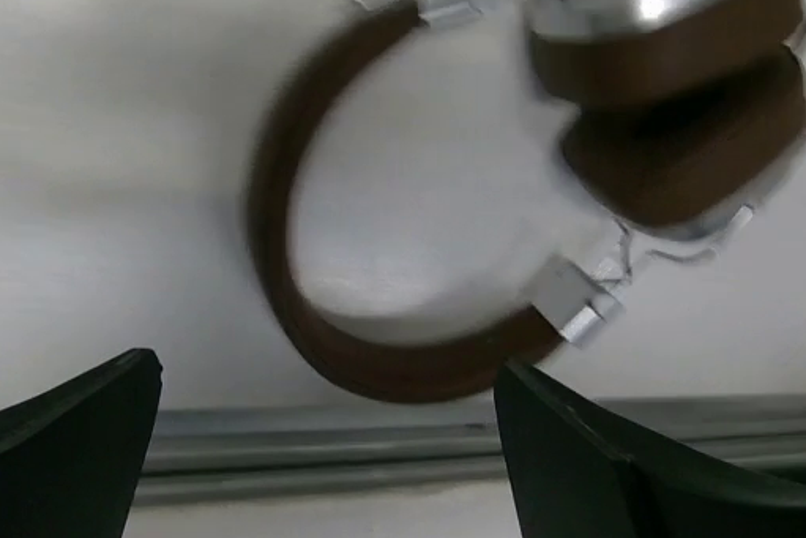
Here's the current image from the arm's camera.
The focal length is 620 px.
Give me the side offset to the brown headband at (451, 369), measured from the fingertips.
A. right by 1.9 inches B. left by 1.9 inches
A.
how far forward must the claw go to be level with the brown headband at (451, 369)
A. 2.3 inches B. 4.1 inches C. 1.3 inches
A.
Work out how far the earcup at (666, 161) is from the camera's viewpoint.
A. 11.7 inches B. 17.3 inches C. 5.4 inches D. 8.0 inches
D.
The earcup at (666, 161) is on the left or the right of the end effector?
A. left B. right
B.
